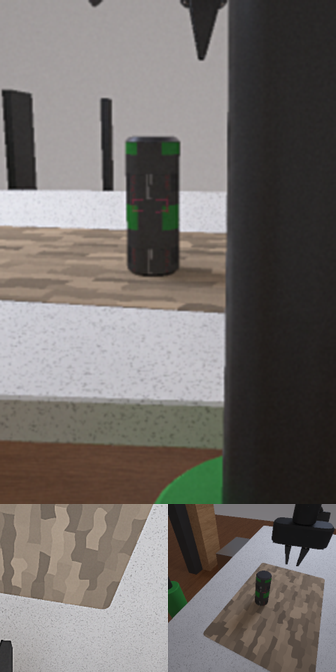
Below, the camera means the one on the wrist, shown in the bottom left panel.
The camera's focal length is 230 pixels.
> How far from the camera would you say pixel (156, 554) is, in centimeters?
34.1 cm
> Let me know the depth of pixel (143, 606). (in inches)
16.3 in
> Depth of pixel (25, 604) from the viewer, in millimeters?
410 mm
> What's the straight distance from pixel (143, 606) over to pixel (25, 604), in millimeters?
206 mm
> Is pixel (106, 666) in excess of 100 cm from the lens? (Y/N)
N
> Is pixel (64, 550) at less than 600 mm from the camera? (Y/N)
Y
